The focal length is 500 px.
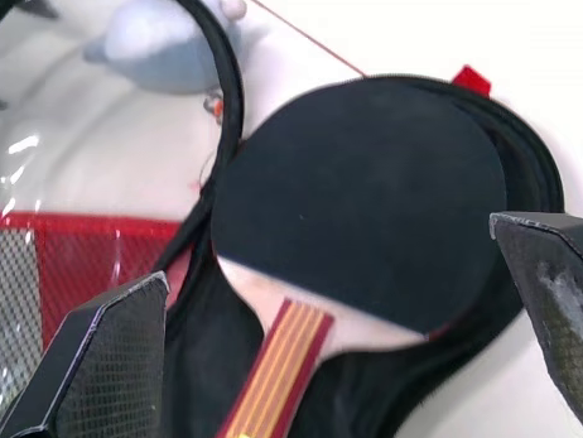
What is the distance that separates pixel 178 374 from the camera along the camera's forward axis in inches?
8.46

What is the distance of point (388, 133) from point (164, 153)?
0.421 ft

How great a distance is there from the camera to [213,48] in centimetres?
28.9

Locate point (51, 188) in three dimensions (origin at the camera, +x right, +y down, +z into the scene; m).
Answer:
(-0.137, -0.017, 0.280)

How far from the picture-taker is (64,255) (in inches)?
9.87

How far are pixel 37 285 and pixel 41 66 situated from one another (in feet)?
0.553

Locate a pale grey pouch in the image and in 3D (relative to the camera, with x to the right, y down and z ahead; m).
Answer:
[168, 28], at (-0.077, -0.120, 0.315)

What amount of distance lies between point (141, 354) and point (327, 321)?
0.485 ft

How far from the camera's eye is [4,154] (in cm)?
29.4

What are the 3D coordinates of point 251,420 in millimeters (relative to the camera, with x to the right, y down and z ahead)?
(-16, 83, 200)

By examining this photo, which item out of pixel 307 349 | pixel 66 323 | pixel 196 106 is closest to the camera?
pixel 66 323

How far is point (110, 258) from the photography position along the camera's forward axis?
9.83 inches

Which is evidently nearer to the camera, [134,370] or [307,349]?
[134,370]

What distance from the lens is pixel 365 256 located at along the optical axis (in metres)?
0.239

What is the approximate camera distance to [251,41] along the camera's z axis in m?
0.333

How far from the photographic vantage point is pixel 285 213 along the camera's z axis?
0.255 metres

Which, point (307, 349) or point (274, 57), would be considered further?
point (274, 57)

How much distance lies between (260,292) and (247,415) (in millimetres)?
57
